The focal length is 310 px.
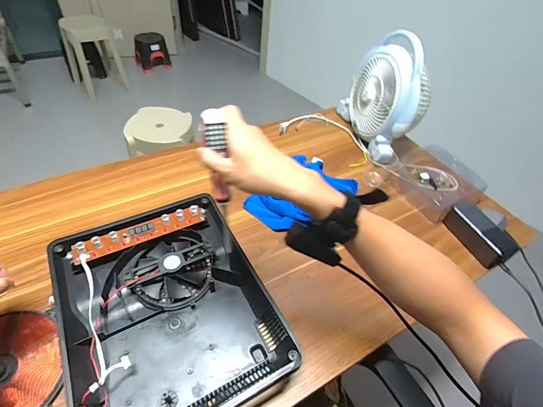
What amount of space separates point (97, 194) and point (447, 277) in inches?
25.32

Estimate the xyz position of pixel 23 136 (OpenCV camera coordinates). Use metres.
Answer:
(-1.634, -0.440, 2.072)

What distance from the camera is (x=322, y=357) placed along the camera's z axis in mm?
472

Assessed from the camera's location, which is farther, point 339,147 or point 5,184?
point 5,184

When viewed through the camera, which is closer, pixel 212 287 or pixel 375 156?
pixel 212 287

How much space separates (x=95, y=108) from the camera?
217.8cm

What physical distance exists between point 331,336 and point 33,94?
2492 millimetres

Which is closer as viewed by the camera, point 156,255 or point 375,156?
point 156,255

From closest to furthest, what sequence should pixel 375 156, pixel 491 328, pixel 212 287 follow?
pixel 491 328 → pixel 212 287 → pixel 375 156

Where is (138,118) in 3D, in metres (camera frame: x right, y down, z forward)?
(-0.555, -0.356, 1.308)

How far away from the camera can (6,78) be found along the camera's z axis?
1932mm

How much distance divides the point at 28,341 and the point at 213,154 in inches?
14.57

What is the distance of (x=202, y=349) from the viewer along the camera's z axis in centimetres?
44.6

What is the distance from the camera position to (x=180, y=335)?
45.6 cm

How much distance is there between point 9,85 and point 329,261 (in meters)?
2.46

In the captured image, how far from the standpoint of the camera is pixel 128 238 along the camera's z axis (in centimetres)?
51.6

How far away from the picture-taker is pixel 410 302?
1.145ft

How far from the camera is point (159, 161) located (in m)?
0.73

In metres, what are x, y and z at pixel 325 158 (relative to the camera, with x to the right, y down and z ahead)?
(0.139, -0.118, 0.817)

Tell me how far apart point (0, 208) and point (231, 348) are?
1.690ft

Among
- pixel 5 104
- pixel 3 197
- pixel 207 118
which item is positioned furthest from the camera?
pixel 5 104

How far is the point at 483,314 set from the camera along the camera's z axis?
1.034 ft

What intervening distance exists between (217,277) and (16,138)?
227.1 cm
